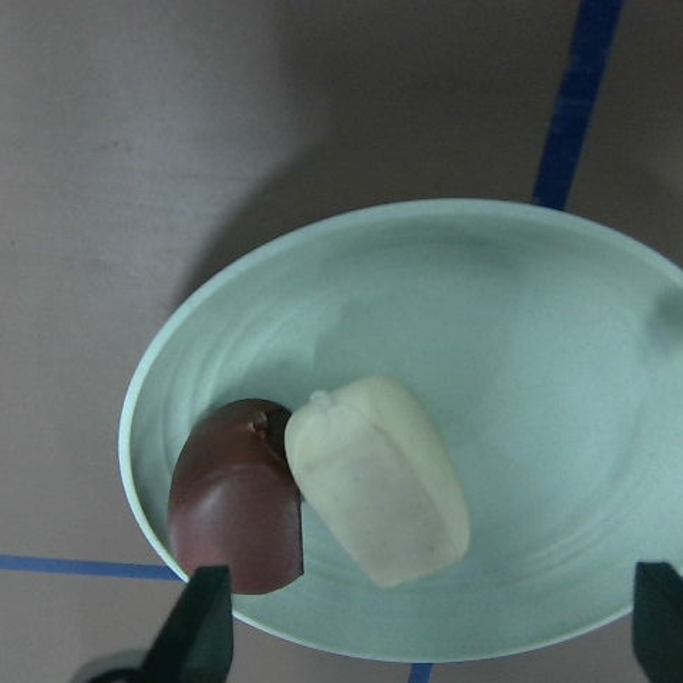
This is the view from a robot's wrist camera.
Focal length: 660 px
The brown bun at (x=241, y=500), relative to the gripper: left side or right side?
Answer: That's left.
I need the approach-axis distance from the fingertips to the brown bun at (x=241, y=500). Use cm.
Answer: Something like 3.5 cm.
